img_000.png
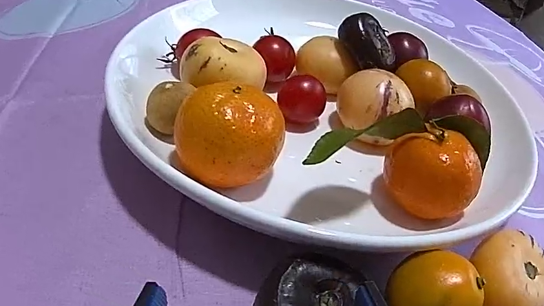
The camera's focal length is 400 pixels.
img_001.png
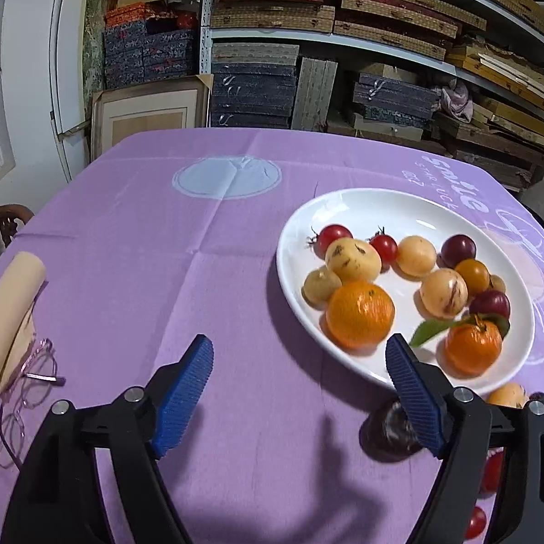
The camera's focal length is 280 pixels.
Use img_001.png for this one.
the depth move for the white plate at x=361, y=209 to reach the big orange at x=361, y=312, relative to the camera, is closer
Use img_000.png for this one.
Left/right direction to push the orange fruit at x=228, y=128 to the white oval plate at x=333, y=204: right.
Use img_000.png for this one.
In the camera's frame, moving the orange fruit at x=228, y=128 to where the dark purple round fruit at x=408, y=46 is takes 11.1 centimeters right, 7.2 centimeters up and 8.9 centimeters forward.
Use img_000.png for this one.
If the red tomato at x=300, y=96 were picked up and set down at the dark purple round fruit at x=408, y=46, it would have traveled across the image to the right.
